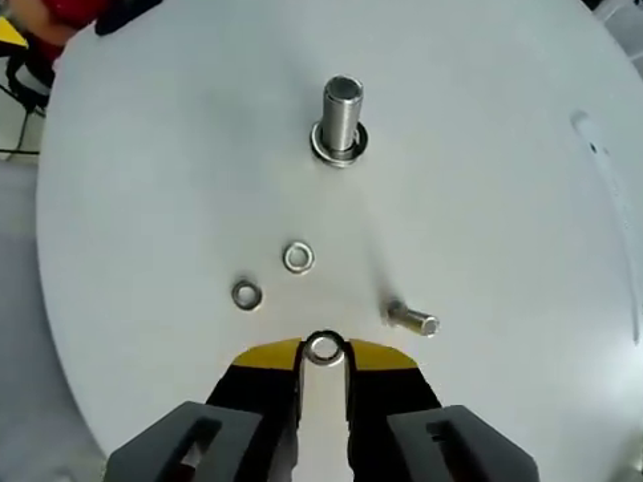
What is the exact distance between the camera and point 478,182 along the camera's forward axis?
0.184 metres

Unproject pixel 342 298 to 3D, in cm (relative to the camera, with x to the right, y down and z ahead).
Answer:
(1.3, 3.6, 17.2)

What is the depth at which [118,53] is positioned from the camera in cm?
20.8

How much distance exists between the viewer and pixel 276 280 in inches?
6.84

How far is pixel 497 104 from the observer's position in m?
0.196

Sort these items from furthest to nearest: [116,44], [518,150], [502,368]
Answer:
[116,44], [518,150], [502,368]

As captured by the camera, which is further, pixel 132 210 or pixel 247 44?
pixel 247 44

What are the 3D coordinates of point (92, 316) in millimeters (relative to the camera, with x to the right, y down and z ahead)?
(-184, 66, 167)

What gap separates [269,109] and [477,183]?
0.166m

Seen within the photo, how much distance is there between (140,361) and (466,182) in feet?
0.900

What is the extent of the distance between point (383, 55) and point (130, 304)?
287 mm

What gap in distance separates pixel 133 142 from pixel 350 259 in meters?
0.199

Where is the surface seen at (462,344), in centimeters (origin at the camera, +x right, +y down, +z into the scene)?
(9.7, 7.3, 16.7)

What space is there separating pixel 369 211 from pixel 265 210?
68 millimetres

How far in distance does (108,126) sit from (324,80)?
0.204m

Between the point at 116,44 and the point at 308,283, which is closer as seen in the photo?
the point at 308,283

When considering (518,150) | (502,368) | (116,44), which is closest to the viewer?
(502,368)

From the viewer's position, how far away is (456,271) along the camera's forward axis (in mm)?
175

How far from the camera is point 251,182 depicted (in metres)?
0.183

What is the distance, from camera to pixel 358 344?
0.105 metres

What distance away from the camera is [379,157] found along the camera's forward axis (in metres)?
0.186

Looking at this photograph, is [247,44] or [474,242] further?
[247,44]

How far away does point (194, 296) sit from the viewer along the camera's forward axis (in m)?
0.171
